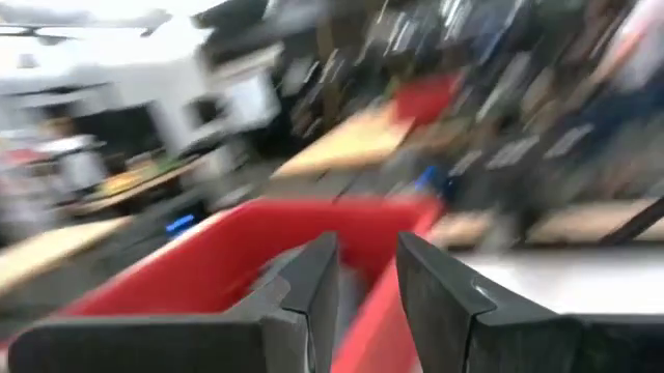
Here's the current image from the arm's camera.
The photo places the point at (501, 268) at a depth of 682 millimetres.
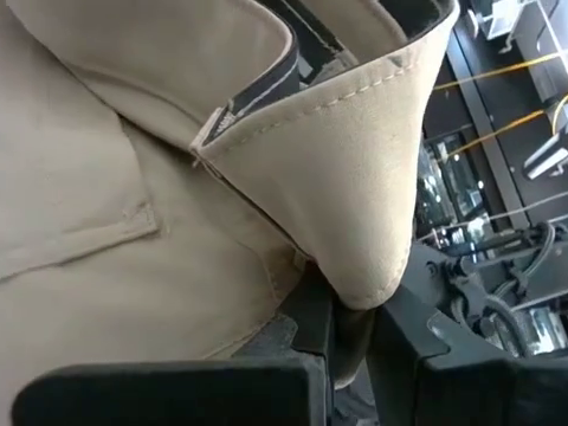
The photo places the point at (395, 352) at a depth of 66 millimetres.
